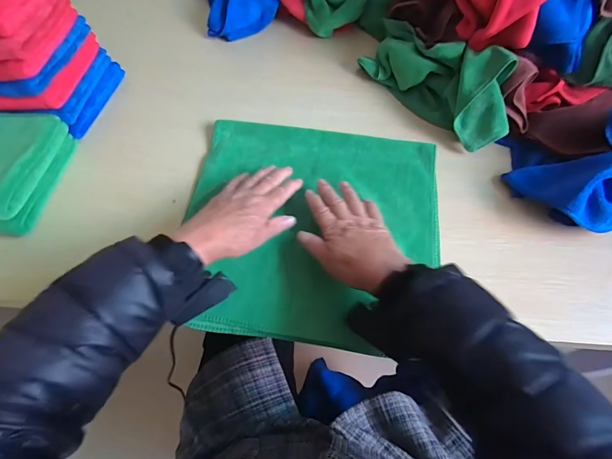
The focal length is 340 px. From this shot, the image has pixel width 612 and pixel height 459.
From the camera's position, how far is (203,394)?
484 millimetres

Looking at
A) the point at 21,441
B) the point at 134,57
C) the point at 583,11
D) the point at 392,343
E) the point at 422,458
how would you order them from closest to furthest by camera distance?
the point at 21,441
the point at 392,343
the point at 422,458
the point at 583,11
the point at 134,57

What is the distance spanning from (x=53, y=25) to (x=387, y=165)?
1.729 feet

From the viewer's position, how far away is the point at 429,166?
20.03 inches

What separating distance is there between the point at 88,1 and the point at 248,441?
2.891 ft

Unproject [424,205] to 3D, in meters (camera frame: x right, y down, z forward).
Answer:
(0.164, -0.033, 0.475)

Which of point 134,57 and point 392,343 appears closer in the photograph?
point 392,343

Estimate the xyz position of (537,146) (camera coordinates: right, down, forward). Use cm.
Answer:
(35.0, -12.6, 52.2)

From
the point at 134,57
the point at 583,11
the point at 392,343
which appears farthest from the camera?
the point at 134,57

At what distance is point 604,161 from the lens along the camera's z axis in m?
0.43

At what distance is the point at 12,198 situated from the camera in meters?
0.42

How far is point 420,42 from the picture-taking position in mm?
564

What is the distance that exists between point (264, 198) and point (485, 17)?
0.41 metres

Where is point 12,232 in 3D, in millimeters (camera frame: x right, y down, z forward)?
(-374, 4, 439)

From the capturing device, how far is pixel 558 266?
1.416ft

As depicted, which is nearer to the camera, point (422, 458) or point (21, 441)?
point (21, 441)

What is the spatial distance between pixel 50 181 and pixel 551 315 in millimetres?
673

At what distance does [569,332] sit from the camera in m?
0.40

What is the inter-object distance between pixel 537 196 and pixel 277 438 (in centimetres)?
45.0

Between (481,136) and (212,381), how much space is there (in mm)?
532

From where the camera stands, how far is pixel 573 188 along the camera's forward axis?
424 millimetres

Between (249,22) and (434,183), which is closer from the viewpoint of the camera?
(434,183)

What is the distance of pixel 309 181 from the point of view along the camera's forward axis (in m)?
0.48
